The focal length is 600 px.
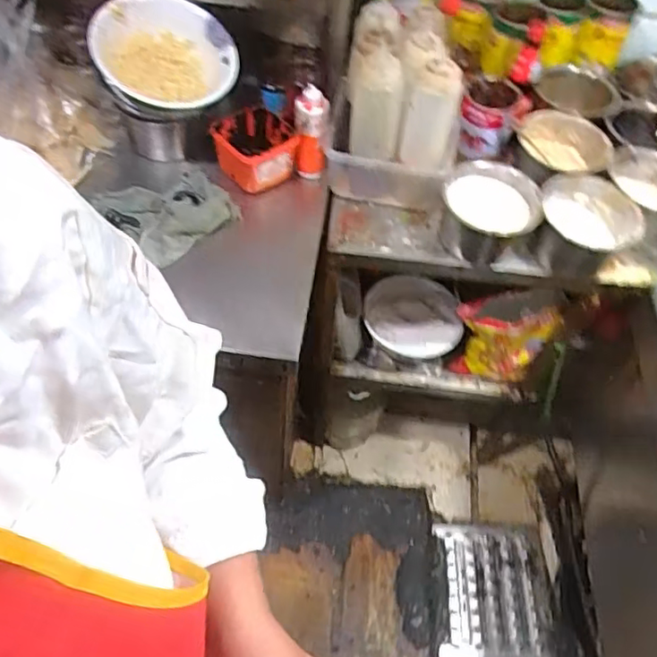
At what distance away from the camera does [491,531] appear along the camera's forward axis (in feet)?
5.00

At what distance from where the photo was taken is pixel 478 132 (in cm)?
104.7

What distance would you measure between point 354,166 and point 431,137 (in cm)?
13.2

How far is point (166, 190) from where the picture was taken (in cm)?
97.9

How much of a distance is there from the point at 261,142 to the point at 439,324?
0.53 m

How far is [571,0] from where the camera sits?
3.658 feet

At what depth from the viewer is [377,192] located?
101.4 centimetres

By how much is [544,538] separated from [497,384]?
1.607 feet

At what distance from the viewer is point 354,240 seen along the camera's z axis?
1.01 m

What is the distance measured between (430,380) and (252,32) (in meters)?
0.76

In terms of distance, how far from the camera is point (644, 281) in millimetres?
949

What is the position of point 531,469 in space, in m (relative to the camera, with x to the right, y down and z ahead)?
(0.537, 0.373, 1.591)

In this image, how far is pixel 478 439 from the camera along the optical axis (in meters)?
1.65

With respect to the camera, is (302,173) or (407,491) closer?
(302,173)

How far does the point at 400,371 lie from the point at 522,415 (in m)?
0.49

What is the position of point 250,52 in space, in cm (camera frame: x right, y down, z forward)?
(-13.4, -47.1, 102.6)

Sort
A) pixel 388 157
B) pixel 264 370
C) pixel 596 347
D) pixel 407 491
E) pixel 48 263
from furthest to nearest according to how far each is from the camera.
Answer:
1. pixel 407 491
2. pixel 596 347
3. pixel 388 157
4. pixel 264 370
5. pixel 48 263

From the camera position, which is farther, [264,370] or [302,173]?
[302,173]

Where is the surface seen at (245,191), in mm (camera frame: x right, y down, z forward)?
(-142, -235, 1028)

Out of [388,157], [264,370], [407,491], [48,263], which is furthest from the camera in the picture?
[407,491]

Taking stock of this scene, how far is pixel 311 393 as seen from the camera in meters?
1.40

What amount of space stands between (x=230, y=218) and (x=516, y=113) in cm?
53.9

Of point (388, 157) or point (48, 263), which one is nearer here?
point (48, 263)
